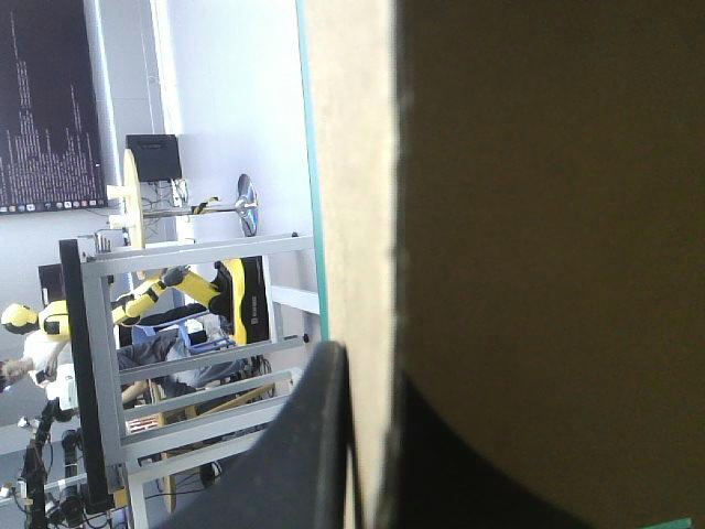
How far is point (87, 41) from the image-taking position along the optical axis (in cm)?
518.2

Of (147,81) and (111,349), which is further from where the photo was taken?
(147,81)

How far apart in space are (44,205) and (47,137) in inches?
24.72

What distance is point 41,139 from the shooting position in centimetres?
502.4

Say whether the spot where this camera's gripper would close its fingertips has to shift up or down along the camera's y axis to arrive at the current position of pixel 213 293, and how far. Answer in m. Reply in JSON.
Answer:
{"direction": "down", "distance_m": 0.325}

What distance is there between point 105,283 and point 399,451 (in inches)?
67.56

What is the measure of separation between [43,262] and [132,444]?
4.115 meters

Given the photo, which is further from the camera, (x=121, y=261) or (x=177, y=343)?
(x=177, y=343)

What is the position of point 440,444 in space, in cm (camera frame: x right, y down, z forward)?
(1.3, 2.9, 7.6)

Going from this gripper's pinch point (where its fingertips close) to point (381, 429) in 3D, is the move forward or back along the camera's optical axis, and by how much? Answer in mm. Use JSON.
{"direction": "back", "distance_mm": 39}

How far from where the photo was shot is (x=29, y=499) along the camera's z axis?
5.047 feet

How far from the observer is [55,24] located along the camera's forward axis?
5.074m

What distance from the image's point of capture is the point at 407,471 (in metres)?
0.070

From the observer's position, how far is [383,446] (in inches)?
3.01

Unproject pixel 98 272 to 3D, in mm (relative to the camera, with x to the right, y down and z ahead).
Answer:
(-702, 100, 1545)

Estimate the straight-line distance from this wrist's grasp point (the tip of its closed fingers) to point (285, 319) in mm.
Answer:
2361

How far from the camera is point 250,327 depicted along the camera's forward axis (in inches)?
122.95

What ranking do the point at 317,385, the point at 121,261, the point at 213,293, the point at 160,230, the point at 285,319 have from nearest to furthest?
the point at 317,385 → the point at 121,261 → the point at 285,319 → the point at 213,293 → the point at 160,230

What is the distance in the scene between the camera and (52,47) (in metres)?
5.057

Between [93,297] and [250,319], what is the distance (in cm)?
159.0

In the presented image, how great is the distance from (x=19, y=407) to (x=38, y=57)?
3.123 m

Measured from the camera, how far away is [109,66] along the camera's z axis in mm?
5043

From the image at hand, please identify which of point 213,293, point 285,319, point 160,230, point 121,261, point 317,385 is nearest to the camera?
point 317,385

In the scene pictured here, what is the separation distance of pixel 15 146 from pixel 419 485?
19.027 feet

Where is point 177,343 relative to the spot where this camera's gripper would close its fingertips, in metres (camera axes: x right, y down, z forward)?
(-1.099, 0.653, 3.410)

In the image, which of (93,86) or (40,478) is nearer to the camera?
(40,478)

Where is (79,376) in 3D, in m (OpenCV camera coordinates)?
(-0.742, 0.385, 1.522)
